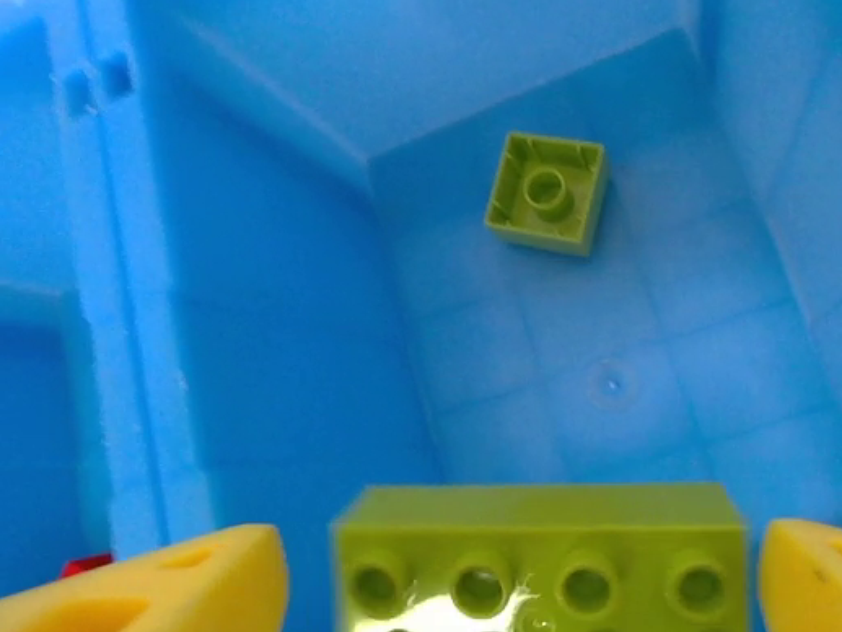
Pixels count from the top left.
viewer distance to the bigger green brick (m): 0.086
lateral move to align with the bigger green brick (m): right: 0.003
